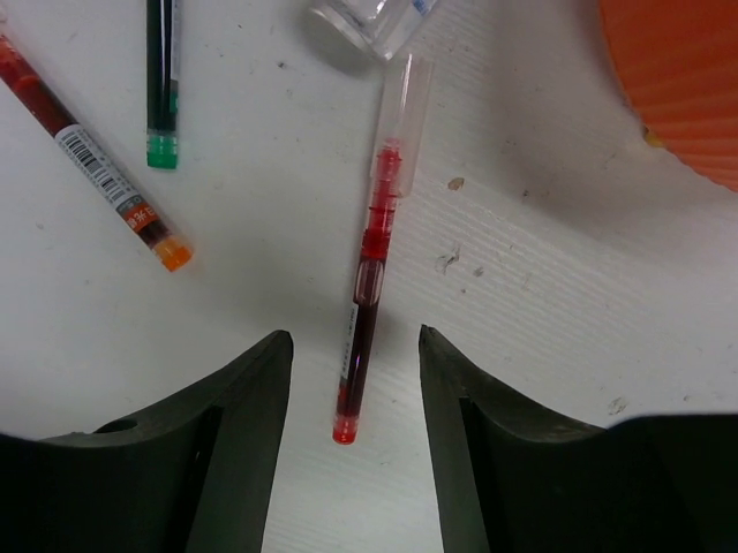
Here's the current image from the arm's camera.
(1) how far between pixel (555, 363) and pixel (367, 355)
Use centimeters. Round it.
Solution: 7
(2) how far between pixel (398, 228) and pixel (28, 293)
Use centimeters. Round it.
Solution: 14
(3) how far between pixel (39, 290) and pixel (286, 225)
Use centimeters. Round it.
Solution: 10
(4) Tell me if pixel (555, 363) is beyond 40 centimetres from the camera. Return a boolean.
Solution: false
(5) Where along the depth axis is pixel (367, 355), counting from the camera, in centimeters? Round it.
Solution: 17
(6) I want to know how far pixel (398, 228) is from the camera. Use centimeters. Round it.
Solution: 16
(7) please estimate depth for pixel (39, 290)
Use centimeters. Round it.
Solution: 17
(8) What distance separates pixel (28, 293) from the camera, in centimeters? Round it.
Solution: 17
